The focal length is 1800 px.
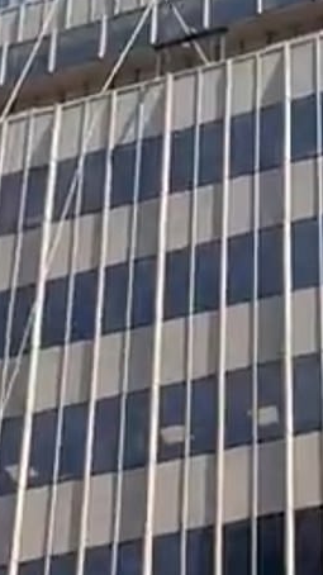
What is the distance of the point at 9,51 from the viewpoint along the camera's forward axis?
57.1m

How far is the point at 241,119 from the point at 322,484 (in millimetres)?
12002

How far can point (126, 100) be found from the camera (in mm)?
49207

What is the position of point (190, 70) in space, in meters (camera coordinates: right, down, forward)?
(0.81, -6.04, 49.99)

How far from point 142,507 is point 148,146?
11.4 meters

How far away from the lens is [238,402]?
1613 inches

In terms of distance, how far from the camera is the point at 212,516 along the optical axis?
1546 inches

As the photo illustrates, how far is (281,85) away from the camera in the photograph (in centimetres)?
4702

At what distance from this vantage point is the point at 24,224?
157 ft

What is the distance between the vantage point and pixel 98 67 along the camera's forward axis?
179 ft

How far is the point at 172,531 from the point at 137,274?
7.93 metres

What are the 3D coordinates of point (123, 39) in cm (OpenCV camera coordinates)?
(-116, -755, 5476)

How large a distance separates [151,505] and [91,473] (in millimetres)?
2019

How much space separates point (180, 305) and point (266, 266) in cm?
232

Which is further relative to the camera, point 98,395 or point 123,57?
point 123,57

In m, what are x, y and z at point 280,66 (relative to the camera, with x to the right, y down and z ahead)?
(3.15, -5.85, 47.53)

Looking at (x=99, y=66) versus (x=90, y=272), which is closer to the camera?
(x=90, y=272)

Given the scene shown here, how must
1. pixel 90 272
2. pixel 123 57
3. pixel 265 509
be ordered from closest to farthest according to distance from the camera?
pixel 265 509 → pixel 90 272 → pixel 123 57

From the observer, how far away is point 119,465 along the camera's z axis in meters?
41.3

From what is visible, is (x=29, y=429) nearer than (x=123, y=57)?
Yes

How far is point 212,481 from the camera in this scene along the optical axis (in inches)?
1572

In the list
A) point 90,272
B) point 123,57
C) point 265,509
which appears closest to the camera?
point 265,509

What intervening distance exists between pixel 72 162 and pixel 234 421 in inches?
425
